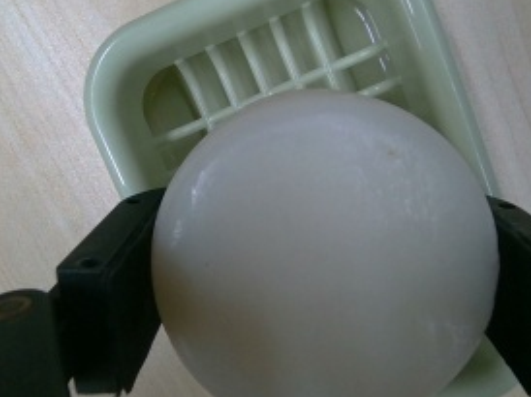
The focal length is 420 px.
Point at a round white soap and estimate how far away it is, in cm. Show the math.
Pixel: (326, 264)
Endpoints: (154, 253), (497, 253)
Apparent span = 497 - 154 = 343 px
True span ≈ 6.3 cm
Depth = focal length × true span / apparent span = 420 × 6.3 / 343 = 7.7 cm
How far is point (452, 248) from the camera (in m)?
0.073
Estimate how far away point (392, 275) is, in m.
0.072
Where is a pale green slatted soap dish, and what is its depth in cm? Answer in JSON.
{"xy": [318, 22], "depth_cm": 10.3}
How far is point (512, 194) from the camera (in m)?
0.130
